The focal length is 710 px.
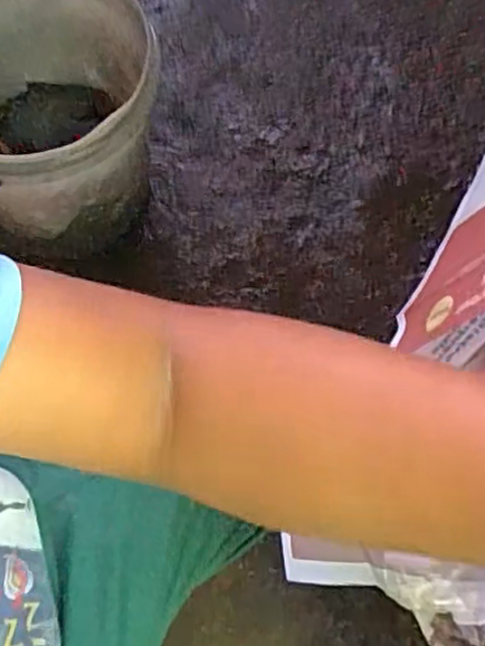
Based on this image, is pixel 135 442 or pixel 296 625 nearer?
pixel 135 442

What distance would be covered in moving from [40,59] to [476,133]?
2.120ft

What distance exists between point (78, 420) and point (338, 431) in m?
0.11

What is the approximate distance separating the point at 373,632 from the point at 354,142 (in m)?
0.66

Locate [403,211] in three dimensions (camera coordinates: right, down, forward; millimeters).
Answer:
(239, -167, 1074)

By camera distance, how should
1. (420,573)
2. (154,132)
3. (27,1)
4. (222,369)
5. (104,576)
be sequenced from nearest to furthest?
(222,369)
(420,573)
(104,576)
(27,1)
(154,132)

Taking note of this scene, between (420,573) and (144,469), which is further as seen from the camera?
(420,573)

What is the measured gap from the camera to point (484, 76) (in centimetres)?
108.4

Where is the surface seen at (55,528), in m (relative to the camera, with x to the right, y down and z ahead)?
(-0.145, 0.157, 0.558)

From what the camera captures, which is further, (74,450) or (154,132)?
(154,132)

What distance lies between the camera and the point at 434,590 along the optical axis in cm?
43.2

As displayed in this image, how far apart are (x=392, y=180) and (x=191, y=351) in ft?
2.77

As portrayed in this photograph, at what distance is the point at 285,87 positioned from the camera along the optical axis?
1.10 metres

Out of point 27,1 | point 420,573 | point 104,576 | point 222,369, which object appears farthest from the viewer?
point 27,1

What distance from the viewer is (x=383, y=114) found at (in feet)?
3.55

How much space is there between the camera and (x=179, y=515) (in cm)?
58.6

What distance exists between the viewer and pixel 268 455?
29.6 centimetres

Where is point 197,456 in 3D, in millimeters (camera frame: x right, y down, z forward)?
(-20, 55, 307)

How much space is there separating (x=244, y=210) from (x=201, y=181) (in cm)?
7.9

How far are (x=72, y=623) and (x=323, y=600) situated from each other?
39.2 centimetres

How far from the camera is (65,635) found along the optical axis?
543 millimetres

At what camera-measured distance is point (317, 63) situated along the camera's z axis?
1107 millimetres

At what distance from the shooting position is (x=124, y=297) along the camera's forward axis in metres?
0.33
